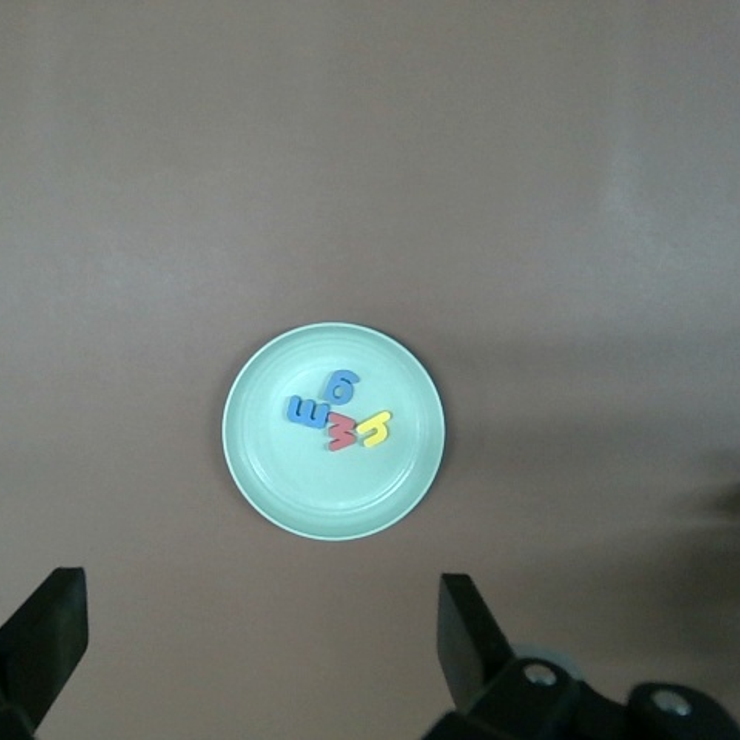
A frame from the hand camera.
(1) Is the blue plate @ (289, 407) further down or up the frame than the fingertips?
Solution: Up.
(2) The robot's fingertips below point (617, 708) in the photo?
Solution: No.
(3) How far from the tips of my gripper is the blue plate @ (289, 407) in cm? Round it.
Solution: 39 centimetres.
